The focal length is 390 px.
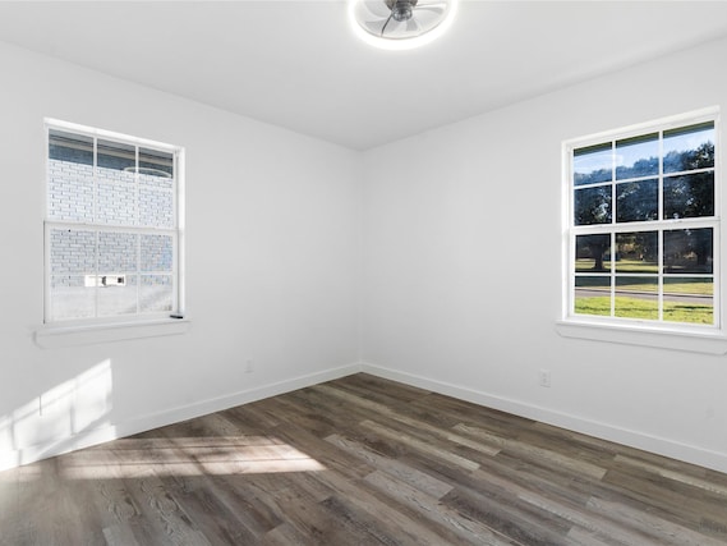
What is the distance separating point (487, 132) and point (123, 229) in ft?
10.8

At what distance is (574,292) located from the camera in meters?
3.31

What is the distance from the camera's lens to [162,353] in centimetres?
323

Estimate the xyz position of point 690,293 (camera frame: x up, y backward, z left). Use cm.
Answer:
(-14, -279, -230)

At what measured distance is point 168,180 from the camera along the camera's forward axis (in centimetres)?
336

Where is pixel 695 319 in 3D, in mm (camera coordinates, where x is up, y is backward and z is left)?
(-321, -2768, -2314)

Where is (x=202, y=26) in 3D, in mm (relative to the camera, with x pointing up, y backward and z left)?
(1522, -2394, 995)

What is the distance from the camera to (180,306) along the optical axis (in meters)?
3.42

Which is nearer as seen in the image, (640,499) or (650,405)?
(640,499)

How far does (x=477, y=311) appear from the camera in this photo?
379 cm

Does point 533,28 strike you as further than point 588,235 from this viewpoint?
No

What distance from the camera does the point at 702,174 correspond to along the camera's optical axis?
2.74 m

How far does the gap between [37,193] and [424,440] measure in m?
3.28

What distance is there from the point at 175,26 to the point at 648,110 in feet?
10.7

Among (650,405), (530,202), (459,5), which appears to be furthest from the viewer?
(530,202)

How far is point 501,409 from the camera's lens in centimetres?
359

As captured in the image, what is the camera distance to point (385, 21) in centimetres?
229

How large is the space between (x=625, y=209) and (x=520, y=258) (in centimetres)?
85

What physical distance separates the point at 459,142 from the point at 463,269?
1.26 meters

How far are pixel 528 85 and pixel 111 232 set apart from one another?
351 cm

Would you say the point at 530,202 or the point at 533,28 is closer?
the point at 533,28

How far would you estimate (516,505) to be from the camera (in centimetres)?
220

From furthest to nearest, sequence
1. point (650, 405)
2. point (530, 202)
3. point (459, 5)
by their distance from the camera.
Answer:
point (530, 202), point (650, 405), point (459, 5)
